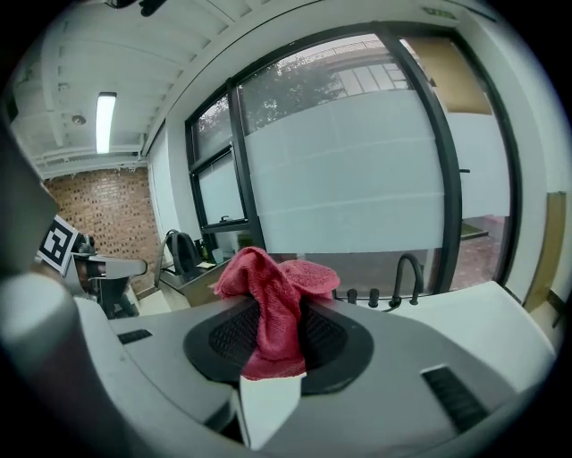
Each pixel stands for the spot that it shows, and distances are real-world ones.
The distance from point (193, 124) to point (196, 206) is 113.6 centimeters.
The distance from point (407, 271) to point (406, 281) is 8.6 centimeters.
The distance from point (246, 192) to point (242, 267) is 112.4 centimeters.
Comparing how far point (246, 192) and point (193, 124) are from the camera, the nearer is point (246, 192).
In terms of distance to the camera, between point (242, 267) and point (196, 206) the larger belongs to point (196, 206).
